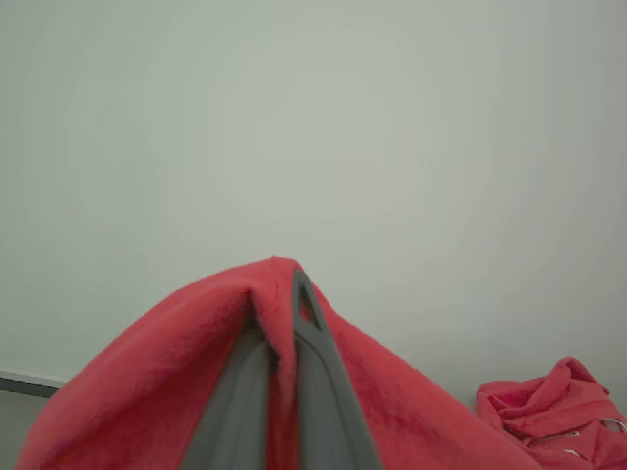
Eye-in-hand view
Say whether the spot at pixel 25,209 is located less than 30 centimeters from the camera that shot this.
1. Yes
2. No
2
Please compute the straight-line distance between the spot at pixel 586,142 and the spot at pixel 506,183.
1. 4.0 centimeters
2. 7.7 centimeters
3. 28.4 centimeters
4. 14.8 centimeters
4
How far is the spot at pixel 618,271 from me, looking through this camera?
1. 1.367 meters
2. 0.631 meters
2
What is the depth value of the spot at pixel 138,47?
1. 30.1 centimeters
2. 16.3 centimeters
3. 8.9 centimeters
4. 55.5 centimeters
4
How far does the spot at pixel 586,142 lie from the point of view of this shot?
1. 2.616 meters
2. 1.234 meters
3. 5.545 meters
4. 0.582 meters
4
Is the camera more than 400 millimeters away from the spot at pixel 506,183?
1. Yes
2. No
1
